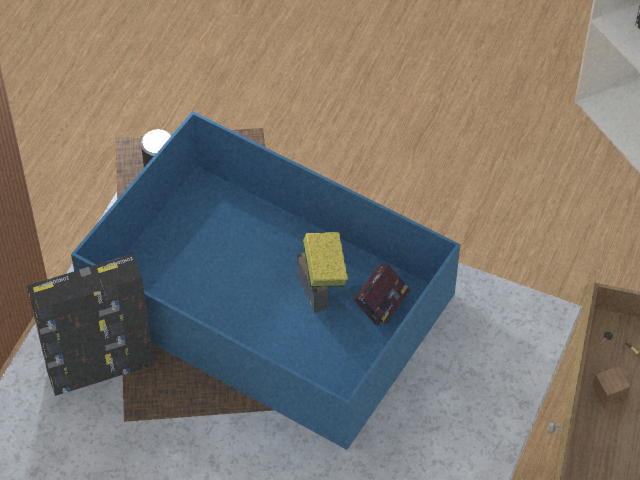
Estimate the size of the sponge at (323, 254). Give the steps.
Physical span ≈ 10.7 cm
Edges: (320, 233), (329, 286)
Span in pixels = √((329 − 320)² + (286 − 233)²) = 54 px
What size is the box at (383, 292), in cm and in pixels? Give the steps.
Physical span ≈ 9.8 cm
Edges: (367, 315), (396, 274)
Span in pixels = √((396 − 367)² + (315 − 274)²) = 50 px
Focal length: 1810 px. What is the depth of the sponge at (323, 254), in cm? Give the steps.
Depth = focal length × physical span / span in pixels = 1810 × 10.7 / 54 = 358.6 cm
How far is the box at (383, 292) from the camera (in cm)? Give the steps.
Depth = focal length × physical span / span in pixels = 1810 × 9.8 / 50 = 354.8 cm
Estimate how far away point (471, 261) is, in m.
4.430
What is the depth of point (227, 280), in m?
3.510
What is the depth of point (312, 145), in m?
4.633
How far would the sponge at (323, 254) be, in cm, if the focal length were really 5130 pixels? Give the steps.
Depth = focal length × physical span / span in pixels = 5130 × 10.7 / 54 = 1016.5 cm
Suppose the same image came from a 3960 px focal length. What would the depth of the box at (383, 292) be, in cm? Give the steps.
Depth = focal length × physical span / span in pixels = 3960 × 9.8 / 50 = 776.2 cm
